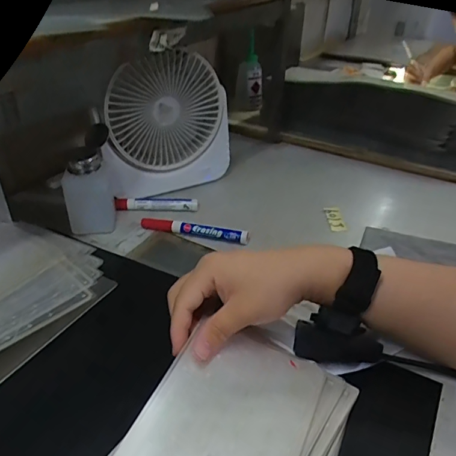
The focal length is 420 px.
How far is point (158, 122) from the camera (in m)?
0.529
